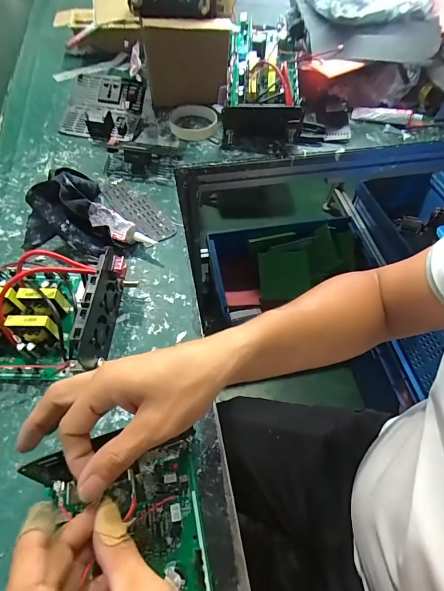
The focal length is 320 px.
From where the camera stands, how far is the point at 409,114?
1.964 ft

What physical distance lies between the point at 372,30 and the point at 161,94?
405 mm

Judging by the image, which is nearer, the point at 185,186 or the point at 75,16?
the point at 185,186

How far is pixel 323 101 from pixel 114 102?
0.405 meters

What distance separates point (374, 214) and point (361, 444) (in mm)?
1078

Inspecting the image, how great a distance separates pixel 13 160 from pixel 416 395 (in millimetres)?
975

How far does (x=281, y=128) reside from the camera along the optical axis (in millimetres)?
533

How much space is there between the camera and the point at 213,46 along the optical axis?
1.583 ft

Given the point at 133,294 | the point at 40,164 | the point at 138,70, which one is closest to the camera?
the point at 133,294

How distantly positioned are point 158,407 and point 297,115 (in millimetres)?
489

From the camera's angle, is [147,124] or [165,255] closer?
[165,255]

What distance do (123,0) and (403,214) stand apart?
4.328 feet

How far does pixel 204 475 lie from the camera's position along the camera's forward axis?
300 millimetres

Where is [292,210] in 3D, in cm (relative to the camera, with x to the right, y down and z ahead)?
(33.7, -41.1, 155.5)

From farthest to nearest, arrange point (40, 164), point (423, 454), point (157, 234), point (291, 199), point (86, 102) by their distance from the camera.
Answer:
point (291, 199) > point (86, 102) > point (40, 164) > point (157, 234) > point (423, 454)

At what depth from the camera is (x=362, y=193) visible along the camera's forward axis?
51.84 inches

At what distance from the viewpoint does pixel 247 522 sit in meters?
0.502

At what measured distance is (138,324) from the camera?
377 mm

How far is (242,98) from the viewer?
559 mm

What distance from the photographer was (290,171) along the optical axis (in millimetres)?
583

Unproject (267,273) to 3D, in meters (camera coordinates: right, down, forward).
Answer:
(0.148, -0.072, 1.053)

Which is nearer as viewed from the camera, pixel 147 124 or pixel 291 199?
pixel 147 124

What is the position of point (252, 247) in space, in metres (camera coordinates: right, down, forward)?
(0.101, -0.163, 1.092)
